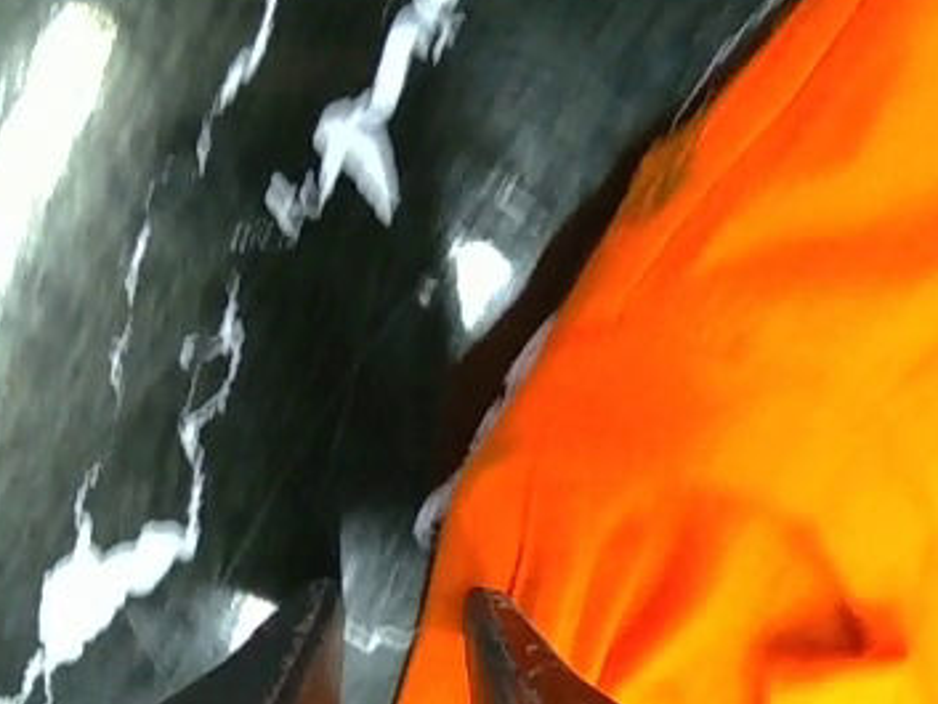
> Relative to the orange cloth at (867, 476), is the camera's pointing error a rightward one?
no
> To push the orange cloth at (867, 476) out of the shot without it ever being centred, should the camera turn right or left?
left
